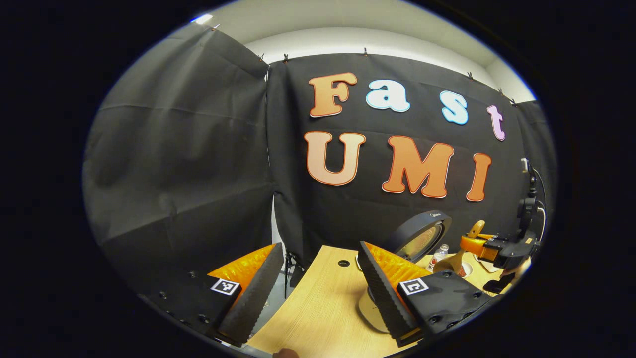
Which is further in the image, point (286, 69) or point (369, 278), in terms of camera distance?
point (286, 69)

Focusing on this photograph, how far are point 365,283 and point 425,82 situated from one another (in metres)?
1.206

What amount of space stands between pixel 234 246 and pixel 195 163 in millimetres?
464

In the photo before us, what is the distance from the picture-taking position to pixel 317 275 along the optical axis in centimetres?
57.3

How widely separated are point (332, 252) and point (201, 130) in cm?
90.3

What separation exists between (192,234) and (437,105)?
130.2 cm

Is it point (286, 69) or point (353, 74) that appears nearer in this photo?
point (353, 74)

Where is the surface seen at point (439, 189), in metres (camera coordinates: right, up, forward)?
(0.631, -0.048, 0.649)

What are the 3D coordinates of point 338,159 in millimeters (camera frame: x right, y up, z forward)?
(104, 128, 813)

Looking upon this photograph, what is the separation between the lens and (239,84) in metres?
0.611

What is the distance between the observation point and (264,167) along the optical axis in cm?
88.1

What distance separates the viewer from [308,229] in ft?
3.426

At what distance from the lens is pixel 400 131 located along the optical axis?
681 millimetres

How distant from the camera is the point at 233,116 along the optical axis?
619mm

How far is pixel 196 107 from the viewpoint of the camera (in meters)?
0.408

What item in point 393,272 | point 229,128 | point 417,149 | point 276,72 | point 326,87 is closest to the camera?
point 393,272

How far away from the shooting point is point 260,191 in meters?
0.823

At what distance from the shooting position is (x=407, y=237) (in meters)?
0.260

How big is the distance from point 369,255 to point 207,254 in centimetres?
65.2

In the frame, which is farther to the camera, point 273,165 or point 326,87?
point 273,165

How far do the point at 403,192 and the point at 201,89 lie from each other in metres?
1.065

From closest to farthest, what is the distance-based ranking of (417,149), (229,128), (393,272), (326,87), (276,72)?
(393,272)
(229,128)
(417,149)
(326,87)
(276,72)

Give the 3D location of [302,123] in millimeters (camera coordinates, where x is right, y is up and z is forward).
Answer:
(-93, 373, 850)
